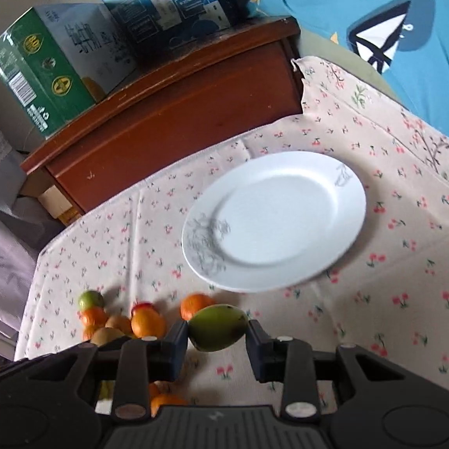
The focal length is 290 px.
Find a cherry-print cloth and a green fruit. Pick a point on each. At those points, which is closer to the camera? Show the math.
Cherry-print cloth: pixel (432, 285), depth ≈ 18.4 cm
Green fruit: pixel (215, 327), depth ≈ 13.6 cm
Depths: 13.6 < 18.4
Closer: green fruit
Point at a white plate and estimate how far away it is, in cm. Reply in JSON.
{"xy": [272, 223], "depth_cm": 30.2}
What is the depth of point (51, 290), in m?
0.418
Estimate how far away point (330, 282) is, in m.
0.232
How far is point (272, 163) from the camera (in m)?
0.353
